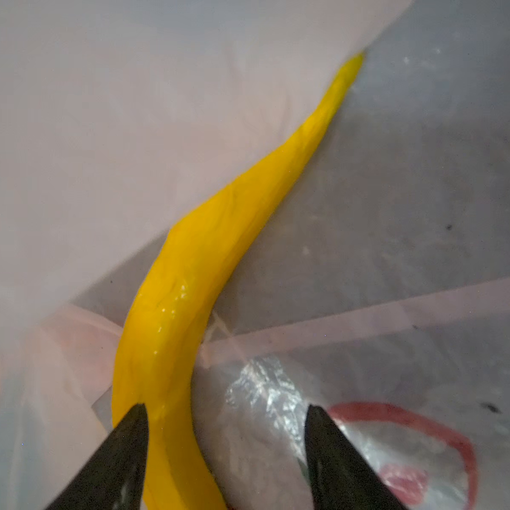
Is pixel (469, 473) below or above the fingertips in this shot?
below
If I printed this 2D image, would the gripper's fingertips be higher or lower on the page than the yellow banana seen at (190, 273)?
lower
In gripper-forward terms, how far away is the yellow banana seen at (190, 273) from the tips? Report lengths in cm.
3.2 cm
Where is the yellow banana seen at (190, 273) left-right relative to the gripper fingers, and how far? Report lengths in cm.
1.3 cm to the left
